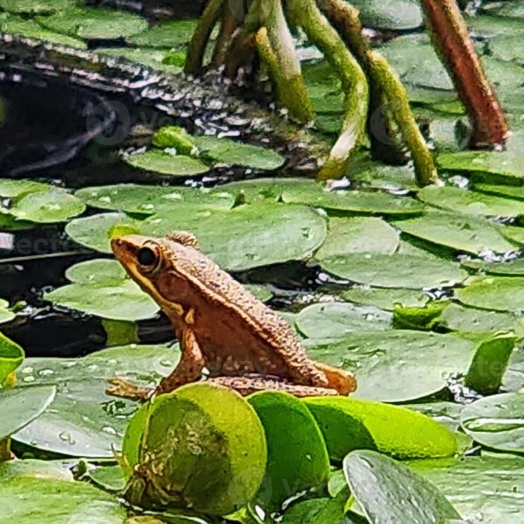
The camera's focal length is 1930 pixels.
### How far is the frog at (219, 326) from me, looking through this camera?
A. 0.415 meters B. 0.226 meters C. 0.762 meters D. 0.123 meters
A.

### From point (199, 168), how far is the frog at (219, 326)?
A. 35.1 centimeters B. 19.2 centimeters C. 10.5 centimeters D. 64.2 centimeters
B.

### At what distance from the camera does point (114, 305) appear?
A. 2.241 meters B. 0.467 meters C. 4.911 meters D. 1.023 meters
B.

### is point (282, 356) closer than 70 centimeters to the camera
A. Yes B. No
A.

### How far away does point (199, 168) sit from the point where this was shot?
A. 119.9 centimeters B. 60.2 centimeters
B.

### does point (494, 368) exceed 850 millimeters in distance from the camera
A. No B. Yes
A.

